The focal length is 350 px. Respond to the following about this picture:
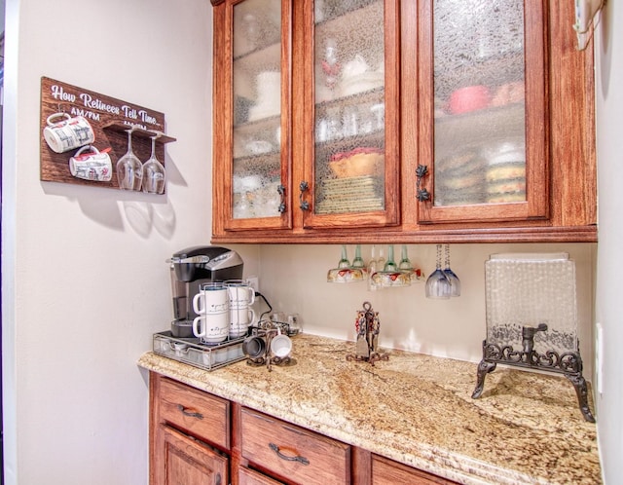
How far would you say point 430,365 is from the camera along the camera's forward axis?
128 cm

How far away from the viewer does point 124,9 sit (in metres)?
1.38

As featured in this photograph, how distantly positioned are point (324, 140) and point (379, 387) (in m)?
0.88

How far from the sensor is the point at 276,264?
1864 mm

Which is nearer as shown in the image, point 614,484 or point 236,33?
point 614,484

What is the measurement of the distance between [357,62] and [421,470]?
4.08 feet

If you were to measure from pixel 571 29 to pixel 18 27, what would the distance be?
5.28ft

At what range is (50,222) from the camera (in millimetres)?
1181

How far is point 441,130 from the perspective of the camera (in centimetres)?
108

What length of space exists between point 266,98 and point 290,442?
1.29m

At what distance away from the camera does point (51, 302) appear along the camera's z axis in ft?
3.87

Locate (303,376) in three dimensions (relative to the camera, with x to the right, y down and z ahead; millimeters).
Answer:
(-28, 453, 1191)

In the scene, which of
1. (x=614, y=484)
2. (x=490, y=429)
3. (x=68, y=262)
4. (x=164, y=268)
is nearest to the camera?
(x=614, y=484)

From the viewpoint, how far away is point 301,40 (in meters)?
1.37

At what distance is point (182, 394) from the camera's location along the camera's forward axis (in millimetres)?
1300

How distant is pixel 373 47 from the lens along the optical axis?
3.98 ft

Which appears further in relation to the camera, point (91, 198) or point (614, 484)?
point (91, 198)

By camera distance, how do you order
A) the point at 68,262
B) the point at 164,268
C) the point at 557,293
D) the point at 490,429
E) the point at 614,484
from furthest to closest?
1. the point at 164,268
2. the point at 68,262
3. the point at 557,293
4. the point at 490,429
5. the point at 614,484

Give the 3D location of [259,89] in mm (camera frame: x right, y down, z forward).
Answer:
(-227, -668, 1533)

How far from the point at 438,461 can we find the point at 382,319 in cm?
79

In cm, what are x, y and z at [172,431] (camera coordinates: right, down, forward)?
(-53, 72, 134)

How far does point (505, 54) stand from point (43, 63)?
4.76 feet

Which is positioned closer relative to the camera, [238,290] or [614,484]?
[614,484]
